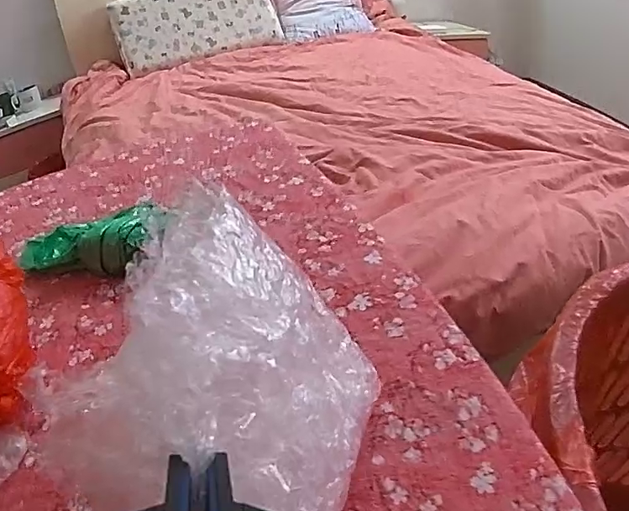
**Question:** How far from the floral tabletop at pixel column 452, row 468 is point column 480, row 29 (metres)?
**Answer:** 2.989m

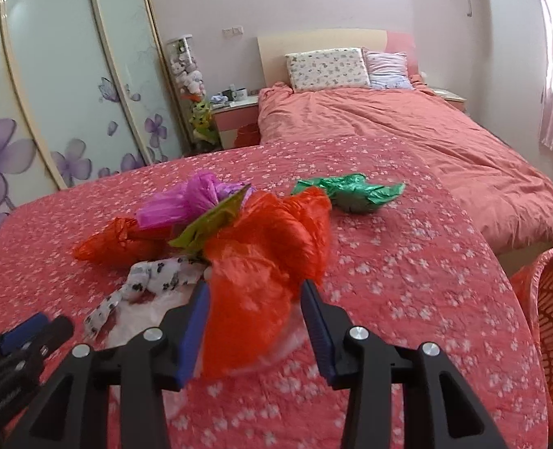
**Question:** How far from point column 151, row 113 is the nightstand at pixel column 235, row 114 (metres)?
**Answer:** 0.717m

